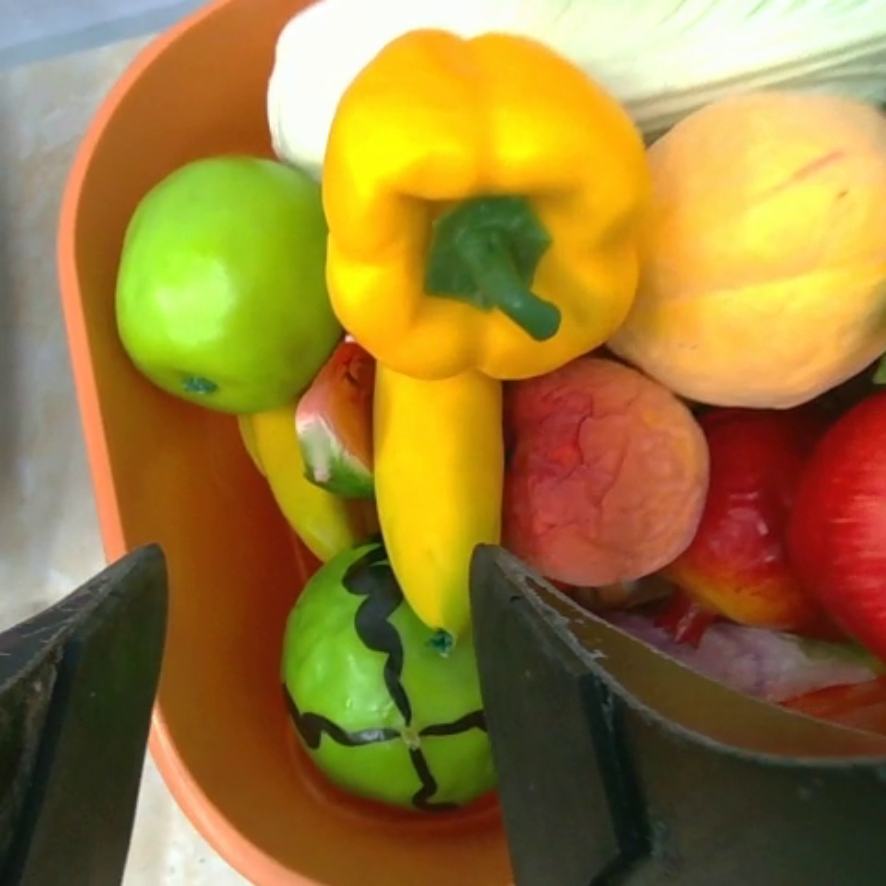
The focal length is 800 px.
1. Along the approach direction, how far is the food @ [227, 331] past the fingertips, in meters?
Still 0.097 meters.
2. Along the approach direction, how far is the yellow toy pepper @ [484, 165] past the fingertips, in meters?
Still 0.060 meters.
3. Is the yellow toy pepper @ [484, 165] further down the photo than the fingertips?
No.
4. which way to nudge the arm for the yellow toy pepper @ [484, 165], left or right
Right, no doubt.
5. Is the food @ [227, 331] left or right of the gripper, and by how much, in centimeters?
Roughly 2.9 centimeters to the left.
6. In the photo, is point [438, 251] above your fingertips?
Yes.
